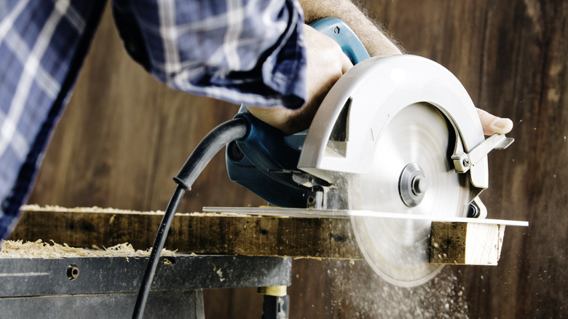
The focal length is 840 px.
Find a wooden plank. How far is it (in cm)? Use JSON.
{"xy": [191, 231], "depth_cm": 92.1}
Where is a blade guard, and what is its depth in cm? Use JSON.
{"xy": [379, 107], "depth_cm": 75.4}
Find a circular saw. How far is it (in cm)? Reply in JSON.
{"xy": [377, 156], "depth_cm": 76.3}
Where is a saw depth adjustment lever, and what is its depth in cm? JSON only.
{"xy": [478, 151], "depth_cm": 85.3}
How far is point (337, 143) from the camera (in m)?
0.733
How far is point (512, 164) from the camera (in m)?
1.095
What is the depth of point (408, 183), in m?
0.784
